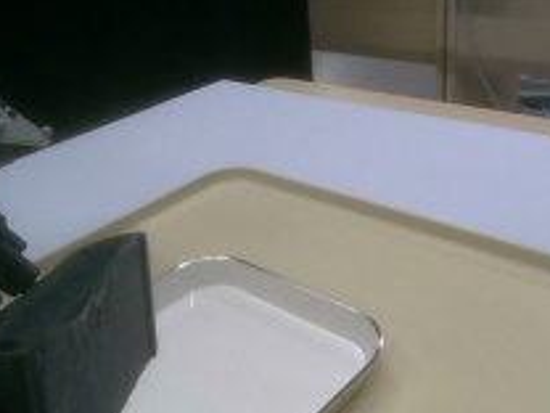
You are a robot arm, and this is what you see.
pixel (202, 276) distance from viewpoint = 388 mm
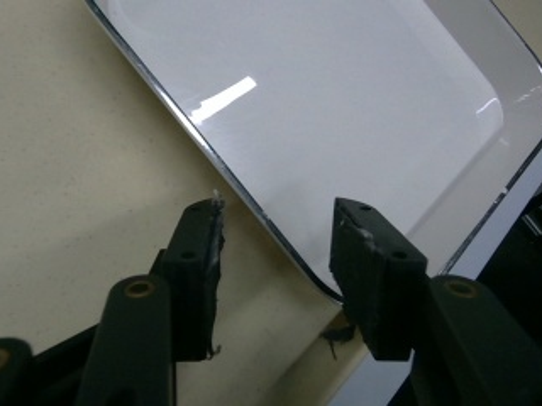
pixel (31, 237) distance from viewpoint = 95 mm
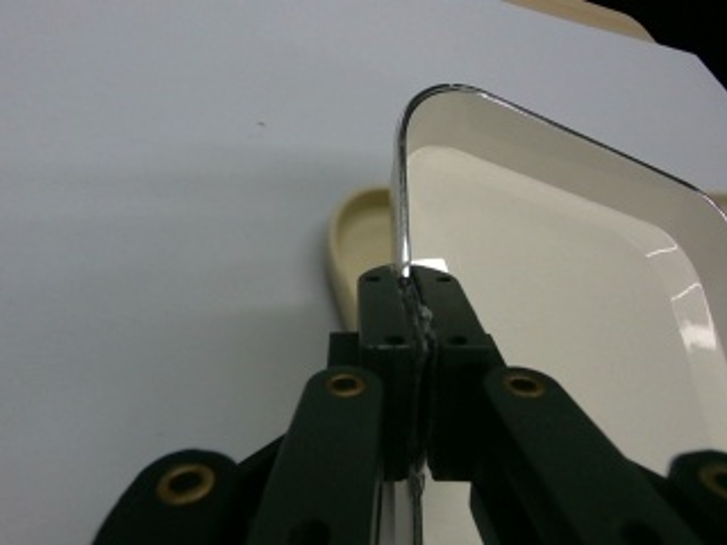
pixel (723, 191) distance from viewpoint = 412 mm
